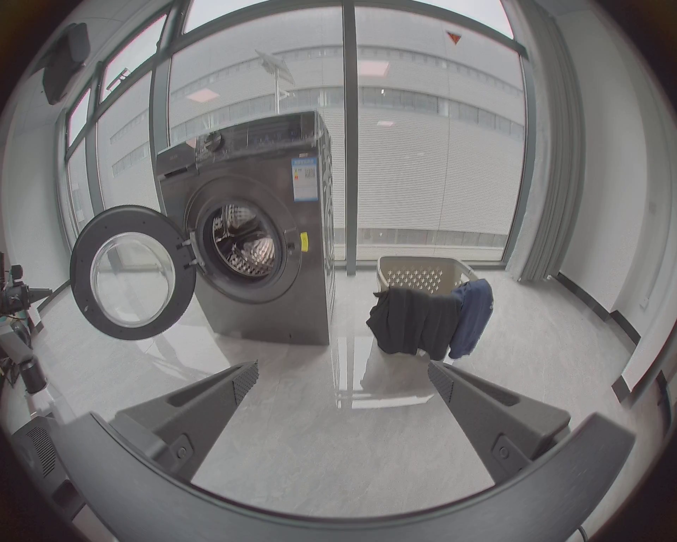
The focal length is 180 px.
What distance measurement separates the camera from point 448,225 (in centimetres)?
127.4

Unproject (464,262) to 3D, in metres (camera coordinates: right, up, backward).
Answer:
(1.079, 0.071, -1.385)

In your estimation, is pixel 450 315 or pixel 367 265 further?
pixel 367 265

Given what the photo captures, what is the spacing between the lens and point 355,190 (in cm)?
103.9

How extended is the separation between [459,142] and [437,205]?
19.44 inches

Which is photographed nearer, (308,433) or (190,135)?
(308,433)

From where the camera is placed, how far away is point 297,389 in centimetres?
59.2

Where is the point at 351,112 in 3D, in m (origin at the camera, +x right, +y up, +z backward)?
(0.071, 0.878, -0.821)

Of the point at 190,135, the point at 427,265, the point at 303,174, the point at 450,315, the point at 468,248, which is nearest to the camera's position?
the point at 303,174

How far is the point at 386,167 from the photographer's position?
1.098 metres

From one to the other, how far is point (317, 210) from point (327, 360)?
22.67 inches

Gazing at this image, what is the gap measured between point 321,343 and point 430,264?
581 millimetres

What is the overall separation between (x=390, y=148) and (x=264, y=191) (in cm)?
98.0

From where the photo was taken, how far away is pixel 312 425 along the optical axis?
47.5 centimetres

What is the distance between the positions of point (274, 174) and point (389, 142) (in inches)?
37.76

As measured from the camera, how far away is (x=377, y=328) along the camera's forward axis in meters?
0.578

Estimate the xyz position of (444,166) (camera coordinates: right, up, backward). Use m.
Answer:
(0.744, 0.731, -1.070)

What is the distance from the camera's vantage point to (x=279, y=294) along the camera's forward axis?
2.075ft

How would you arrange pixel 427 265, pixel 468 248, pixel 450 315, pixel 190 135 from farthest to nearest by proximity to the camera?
pixel 468 248
pixel 190 135
pixel 427 265
pixel 450 315

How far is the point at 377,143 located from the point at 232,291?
1181mm

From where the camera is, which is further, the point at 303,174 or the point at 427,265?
the point at 427,265

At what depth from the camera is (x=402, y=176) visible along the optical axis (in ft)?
3.684

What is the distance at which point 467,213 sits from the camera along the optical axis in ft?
4.000
